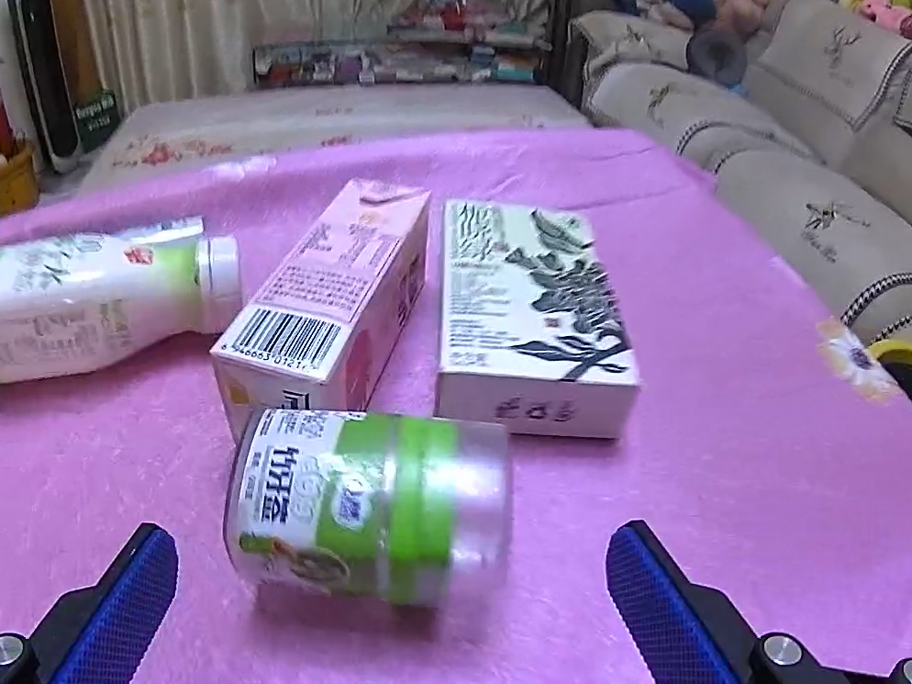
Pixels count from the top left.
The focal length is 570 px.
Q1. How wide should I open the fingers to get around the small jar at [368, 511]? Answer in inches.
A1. Approx. 1.8 in.

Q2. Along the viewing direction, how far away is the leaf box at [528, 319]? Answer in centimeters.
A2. Approx. 19.9 cm.

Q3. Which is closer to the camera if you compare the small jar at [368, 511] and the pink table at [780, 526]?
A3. The small jar.

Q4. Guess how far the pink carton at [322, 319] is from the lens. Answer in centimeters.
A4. Approx. 16.9 cm.

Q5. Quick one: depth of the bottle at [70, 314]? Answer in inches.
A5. Approx. 7.5 in.

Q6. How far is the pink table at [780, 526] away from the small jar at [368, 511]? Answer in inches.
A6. Approx. 6.4 in.

